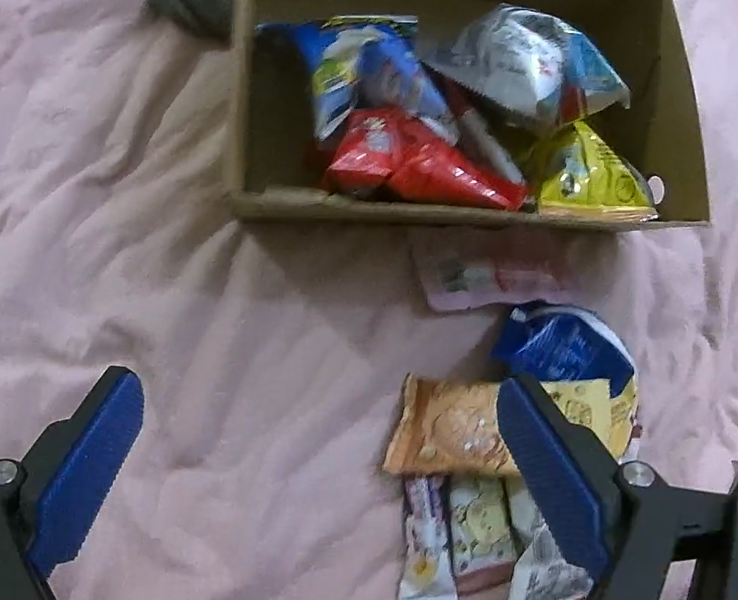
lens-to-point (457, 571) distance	20.8 centimeters
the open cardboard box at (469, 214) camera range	19.5 centimeters
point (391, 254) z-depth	26.6 centimeters
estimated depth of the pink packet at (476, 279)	26.6 centimeters
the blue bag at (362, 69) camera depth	21.4 centimeters
